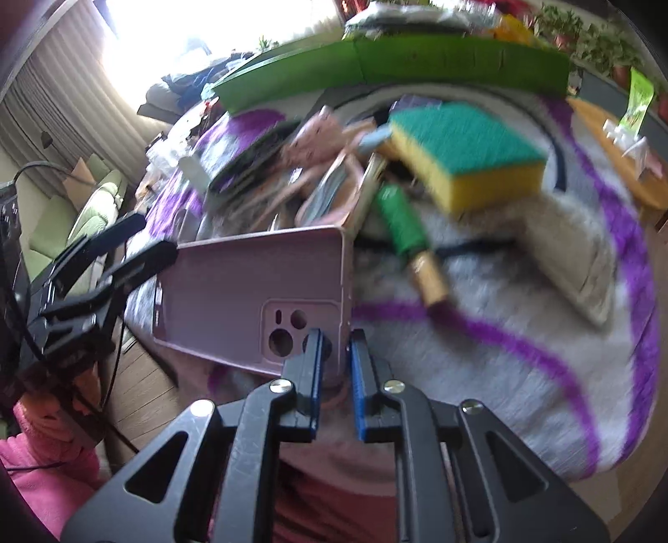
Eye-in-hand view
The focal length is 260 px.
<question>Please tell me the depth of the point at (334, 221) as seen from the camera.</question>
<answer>around 13.8 cm</answer>
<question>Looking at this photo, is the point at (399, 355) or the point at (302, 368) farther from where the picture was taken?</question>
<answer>the point at (399, 355)</answer>
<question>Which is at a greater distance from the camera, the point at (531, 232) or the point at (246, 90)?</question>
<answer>the point at (246, 90)</answer>
